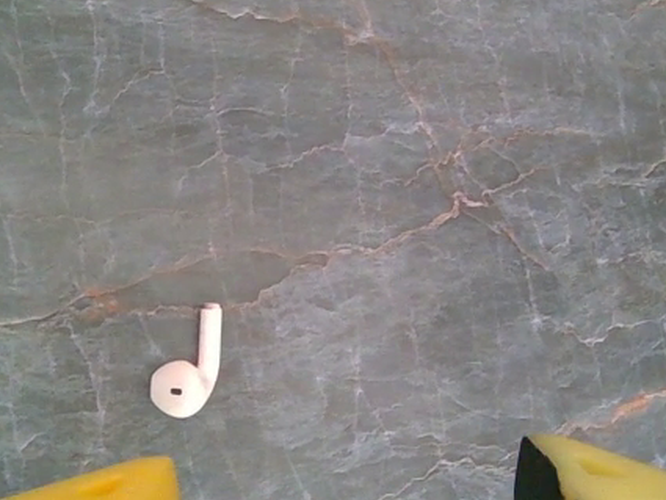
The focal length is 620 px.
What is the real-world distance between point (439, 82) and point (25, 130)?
137mm

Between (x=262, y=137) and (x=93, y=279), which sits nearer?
(x=93, y=279)

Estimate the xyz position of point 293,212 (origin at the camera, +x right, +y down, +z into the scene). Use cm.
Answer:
(-1.3, -1.2, 19.8)

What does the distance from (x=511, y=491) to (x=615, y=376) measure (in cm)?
6.2

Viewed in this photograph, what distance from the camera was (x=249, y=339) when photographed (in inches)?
7.46

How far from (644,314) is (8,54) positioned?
9.52 inches

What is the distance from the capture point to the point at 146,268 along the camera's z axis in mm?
181

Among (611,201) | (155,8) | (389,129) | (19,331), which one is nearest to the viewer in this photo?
(19,331)

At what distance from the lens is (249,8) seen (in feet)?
0.657

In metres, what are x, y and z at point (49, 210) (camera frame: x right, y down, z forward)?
(-0.080, -0.011, 0.174)

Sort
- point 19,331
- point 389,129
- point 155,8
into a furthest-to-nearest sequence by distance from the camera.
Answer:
point 389,129 > point 155,8 > point 19,331

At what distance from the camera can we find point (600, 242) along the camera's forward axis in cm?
24.0

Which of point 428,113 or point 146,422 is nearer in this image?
point 146,422

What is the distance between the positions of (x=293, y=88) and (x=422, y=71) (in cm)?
4.9

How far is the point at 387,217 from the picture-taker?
20.9 cm

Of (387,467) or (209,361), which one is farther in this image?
(387,467)

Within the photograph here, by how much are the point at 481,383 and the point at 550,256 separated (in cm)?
5.6

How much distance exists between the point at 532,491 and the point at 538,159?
0.564ft

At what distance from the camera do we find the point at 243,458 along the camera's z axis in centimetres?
18.5

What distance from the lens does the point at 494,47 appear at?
0.761ft

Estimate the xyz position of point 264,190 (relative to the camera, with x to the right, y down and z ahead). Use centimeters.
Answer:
(-2.2, -1.9, 19.6)

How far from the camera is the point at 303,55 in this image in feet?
0.672

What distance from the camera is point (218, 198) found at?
190 mm
